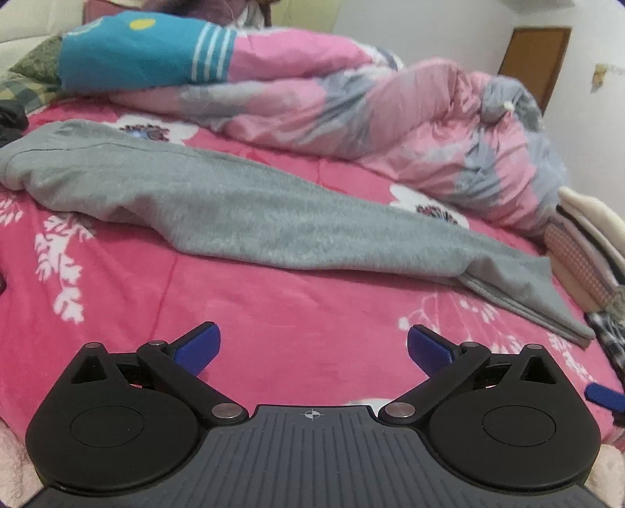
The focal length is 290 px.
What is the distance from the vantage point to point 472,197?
0.583 m

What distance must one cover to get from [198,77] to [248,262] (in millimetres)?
457

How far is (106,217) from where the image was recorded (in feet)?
0.692

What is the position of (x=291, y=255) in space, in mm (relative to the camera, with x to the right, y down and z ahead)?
(-20, -2, 272)

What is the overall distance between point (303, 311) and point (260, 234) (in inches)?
3.70

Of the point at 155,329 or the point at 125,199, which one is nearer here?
the point at 155,329

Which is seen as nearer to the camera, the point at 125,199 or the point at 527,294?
the point at 125,199

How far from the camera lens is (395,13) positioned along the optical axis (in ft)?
5.868

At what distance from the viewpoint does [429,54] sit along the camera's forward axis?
1.992 metres

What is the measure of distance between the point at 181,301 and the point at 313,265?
12.2cm

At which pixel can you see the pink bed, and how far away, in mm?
[272,328], 208 mm

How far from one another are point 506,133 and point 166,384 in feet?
2.847

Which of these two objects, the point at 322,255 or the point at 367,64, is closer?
the point at 322,255

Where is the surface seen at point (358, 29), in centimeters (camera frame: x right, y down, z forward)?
(38.4, -191.4, 188.2)

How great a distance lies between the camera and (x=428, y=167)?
1.870 feet

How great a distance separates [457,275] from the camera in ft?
1.010

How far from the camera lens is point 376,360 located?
211 mm

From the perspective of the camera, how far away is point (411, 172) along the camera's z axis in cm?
58.6
